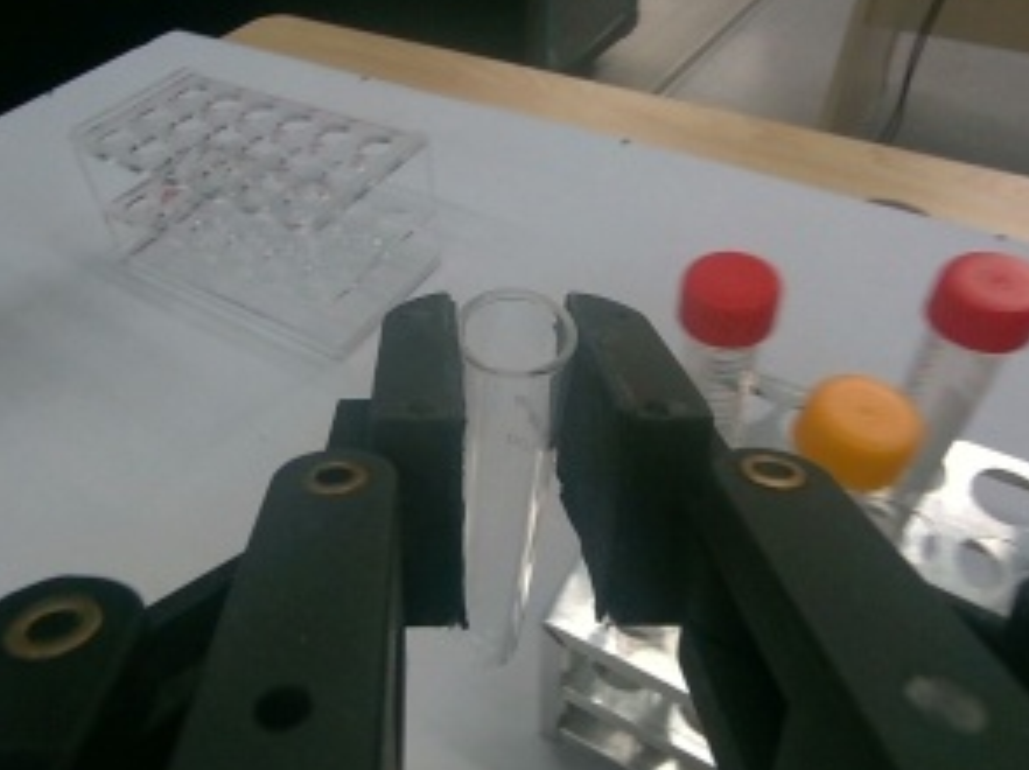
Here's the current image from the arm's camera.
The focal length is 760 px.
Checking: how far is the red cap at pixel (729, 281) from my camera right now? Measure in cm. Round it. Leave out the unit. 16
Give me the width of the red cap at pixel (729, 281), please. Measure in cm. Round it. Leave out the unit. 2
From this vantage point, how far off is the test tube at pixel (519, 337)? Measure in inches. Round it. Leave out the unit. 4
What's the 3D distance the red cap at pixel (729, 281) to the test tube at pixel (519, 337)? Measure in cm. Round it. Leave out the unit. 8
